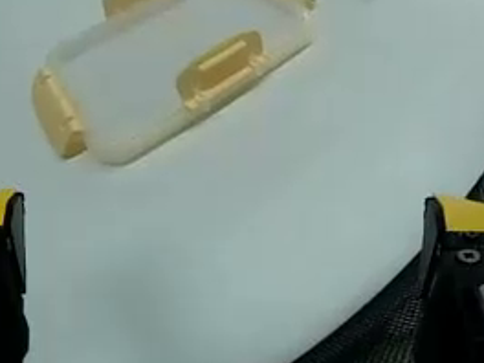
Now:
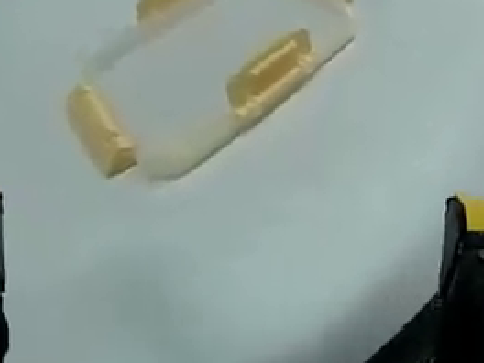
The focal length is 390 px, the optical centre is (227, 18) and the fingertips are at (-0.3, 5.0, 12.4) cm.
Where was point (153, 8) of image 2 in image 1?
[116, 6]
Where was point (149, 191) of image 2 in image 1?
[99, 175]
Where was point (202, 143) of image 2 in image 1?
[152, 133]
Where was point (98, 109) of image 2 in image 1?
[56, 95]
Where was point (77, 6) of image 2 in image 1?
[52, 1]
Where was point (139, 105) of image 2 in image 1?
[98, 95]
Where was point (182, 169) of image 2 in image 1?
[130, 156]
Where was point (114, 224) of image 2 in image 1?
[64, 204]
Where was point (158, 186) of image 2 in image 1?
[108, 170]
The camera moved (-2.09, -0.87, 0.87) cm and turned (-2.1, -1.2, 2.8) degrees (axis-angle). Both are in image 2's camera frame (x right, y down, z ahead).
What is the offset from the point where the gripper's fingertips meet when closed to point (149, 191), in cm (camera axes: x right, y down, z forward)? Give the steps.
Same point in image 1: (99, 175)
Lens distortion: too large to triangulate
Estimated depth: about 18.8 cm
Right of the camera: about -4.1 cm
Down from the camera: about 9.1 cm
From the fingertips = (right, down, depth) - fingertips = (-4.1, 9.1, 18.8) - (-0.3, 5.0, 12.4) = (-3.8, 4.1, 6.4) cm
Between the fingers? no
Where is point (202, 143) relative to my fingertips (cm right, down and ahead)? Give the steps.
Same point in image 1: (152, 133)
Lens distortion: small
Without the rotation = (152, 133) rotated by (2.1, 1.2, -2.8) degrees = (166, 121)
Parallax in x = 166 - 202 = -36 px
Pixels from centre = 166 - 227 = -61 px
Depth = (focal length * move right - pixels from centre * move ahead) / parallax = (390 * (-2.09) - (-61) * 0.87) / (-36) = (-815.1 - (-53.07)) / (-36) = -762.03 / (-36) = 21.2 cm
Right of the camera: about -1.4 cm
Down from the camera: about 7.1 cm
From the fingertips = (right, down, depth) - fingertips = (-1.4, 7.1, 21.2) - (-0.3, 5.0, 12.4) = (-1.1, 2.1, 8.8) cm
Between the fingers? no
